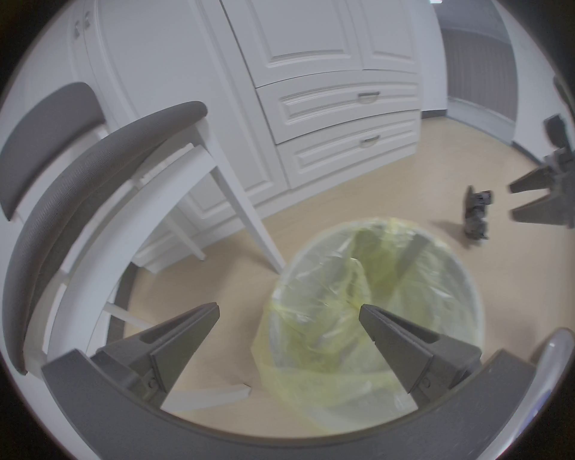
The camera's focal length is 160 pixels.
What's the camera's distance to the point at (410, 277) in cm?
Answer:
approximately 17.6 centimetres
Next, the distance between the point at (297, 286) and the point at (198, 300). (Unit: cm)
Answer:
approximately 47.5 centimetres
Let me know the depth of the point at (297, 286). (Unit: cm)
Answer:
approximately 16.7 centimetres
